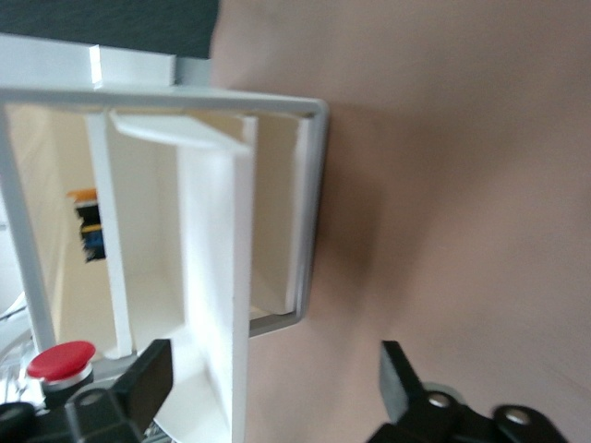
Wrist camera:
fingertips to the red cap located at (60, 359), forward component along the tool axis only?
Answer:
Looks like 8.3 centimeters.
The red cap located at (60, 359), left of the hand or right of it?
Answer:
For the red cap located at (60, 359), it's left.
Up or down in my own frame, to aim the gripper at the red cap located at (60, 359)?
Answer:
The gripper should go down.
